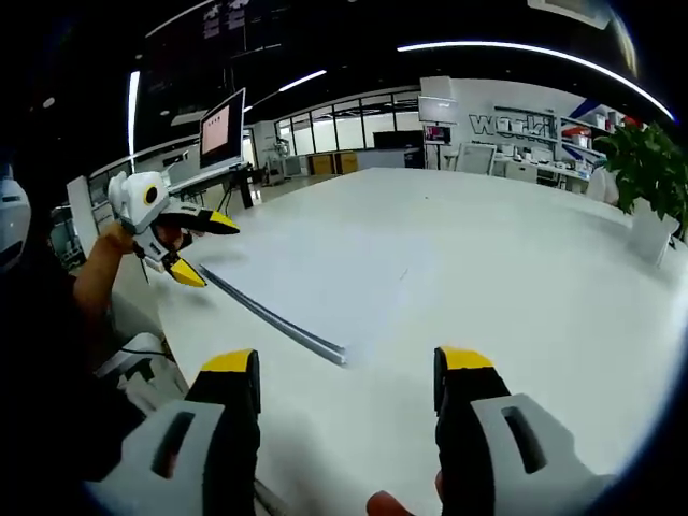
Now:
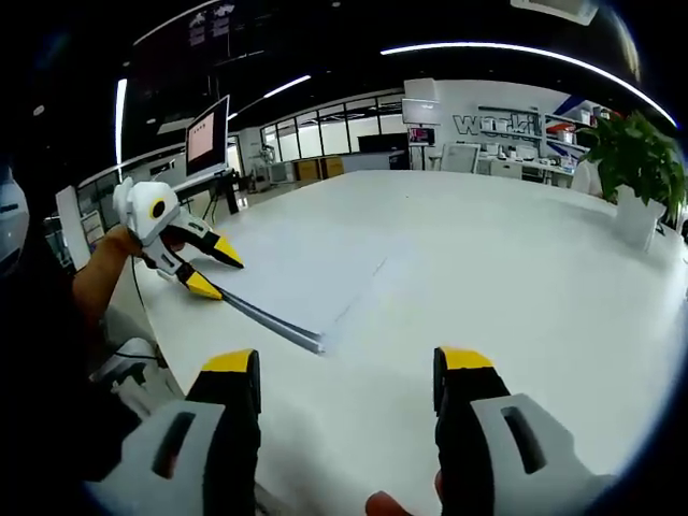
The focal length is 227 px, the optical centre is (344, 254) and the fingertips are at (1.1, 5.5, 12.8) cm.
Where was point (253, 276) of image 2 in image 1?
[265, 274]
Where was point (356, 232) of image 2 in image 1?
[374, 234]
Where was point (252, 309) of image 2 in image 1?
[258, 307]
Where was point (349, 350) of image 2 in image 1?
[361, 357]
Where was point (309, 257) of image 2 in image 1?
[325, 258]
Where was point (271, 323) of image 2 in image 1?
[277, 323]
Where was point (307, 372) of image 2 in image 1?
[313, 376]
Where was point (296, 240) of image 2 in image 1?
[312, 239]
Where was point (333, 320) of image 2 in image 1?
[347, 326]
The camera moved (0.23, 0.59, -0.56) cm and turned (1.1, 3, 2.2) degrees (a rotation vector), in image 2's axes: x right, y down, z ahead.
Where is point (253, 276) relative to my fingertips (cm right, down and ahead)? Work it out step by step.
Same point in image 1: (265, 274)
Lens distortion: small
With the camera's turn undone = (265, 274) rotated by (-1.1, -3, -2.2) degrees = (252, 282)
Disparity in y = 282 - 276 = 6 px, too small to triangulate
Depth by eye ≈ 25.9 cm
Right of the camera ≈ -11.2 cm
Down from the camera ≈ 2.6 cm
From the fingertips = (right, down, depth) - fingertips = (-11.2, 2.6, 25.9) - (1.1, 5.5, 12.8) = (-12.3, -2.9, 13.1) cm
Between the fingers? no
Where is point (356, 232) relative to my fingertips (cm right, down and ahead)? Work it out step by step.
Same point in image 1: (374, 234)
Lens distortion: small
With the camera's turn undone = (374, 234) rotated by (-1.1, -3, -2.2) degrees = (361, 238)
Disparity in y = 238 - 232 = 6 px, too small to triangulate
Depth by eye ≈ 36.2 cm
Right of the camera = (x - centre x) * depth / focal length = (356 - 344) * 36.2 / 227 = 1.9 cm
Down from the camera = (y - centre y) * depth / focal length = (232 - 254) * 36.2 / 227 = -3.5 cm
From the fingertips = (right, down, depth) - fingertips = (1.9, -3.5, 36.2) - (1.1, 5.5, 12.8) = (0.8, -9.0, 23.4) cm
Between the fingers? no
